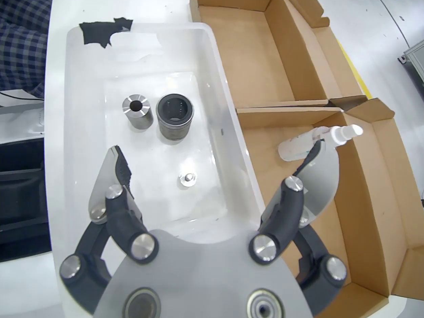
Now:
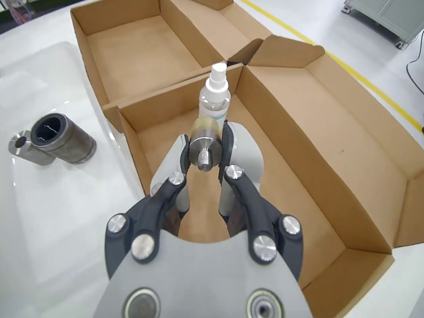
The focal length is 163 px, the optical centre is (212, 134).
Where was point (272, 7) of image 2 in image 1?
[337, 25]
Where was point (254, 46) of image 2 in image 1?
[357, 99]
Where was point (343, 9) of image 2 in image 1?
[400, 58]
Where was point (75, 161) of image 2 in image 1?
[173, 138]
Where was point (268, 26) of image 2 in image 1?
hidden
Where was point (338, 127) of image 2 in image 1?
[383, 191]
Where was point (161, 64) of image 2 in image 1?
[257, 68]
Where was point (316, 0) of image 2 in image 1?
[379, 36]
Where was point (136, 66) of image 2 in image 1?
[235, 61]
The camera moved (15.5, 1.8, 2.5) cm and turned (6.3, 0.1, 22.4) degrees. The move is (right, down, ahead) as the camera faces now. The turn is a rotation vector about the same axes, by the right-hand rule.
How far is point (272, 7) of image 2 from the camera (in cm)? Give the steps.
In image 1: (337, 25)
Lens distortion: too large to triangulate
Estimated depth ≈ 177.5 cm
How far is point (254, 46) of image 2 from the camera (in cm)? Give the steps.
In image 1: (357, 99)
Lens distortion: too large to triangulate
Estimated depth ≈ 26.5 cm
